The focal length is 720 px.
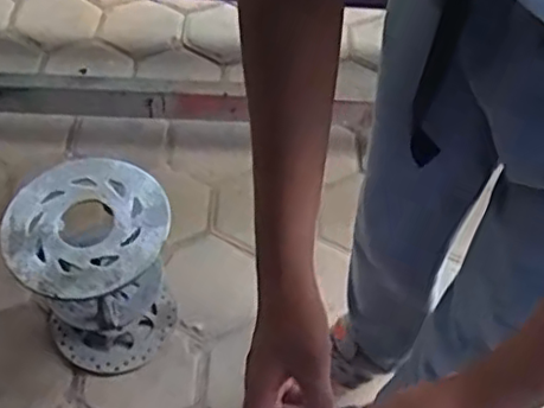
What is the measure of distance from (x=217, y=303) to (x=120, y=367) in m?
0.206

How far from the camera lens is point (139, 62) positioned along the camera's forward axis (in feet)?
5.366

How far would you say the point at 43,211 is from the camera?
3.459 ft

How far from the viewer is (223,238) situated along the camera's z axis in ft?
4.552

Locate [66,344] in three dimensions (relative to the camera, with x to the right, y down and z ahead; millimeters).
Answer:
(-344, 235, 1199)

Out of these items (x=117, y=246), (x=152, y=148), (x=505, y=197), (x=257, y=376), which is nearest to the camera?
(x=257, y=376)

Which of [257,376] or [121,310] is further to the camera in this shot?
[121,310]

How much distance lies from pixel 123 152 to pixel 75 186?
1.373ft

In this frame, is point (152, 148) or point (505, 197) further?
point (152, 148)

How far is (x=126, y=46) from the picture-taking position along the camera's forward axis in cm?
166.8

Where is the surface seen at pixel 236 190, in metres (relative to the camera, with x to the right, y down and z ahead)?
(-0.072, -0.028, 1.453)

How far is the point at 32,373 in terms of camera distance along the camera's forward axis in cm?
116.9

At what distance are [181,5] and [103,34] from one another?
0.669 feet

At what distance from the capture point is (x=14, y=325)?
1.207 metres

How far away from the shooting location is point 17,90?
135.8 centimetres

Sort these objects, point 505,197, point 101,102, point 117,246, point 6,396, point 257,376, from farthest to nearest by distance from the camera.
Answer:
point 101,102 → point 6,396 → point 117,246 → point 505,197 → point 257,376

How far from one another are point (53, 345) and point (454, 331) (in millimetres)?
694

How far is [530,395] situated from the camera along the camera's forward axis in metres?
0.445

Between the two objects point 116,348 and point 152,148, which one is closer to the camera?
point 116,348

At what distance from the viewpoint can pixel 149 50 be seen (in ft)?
5.497

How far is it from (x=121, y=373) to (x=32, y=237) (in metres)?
0.292

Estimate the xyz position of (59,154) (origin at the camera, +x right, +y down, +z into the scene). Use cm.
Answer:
(-43.8, -10.2, 147.6)

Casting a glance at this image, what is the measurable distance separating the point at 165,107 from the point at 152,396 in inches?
21.07
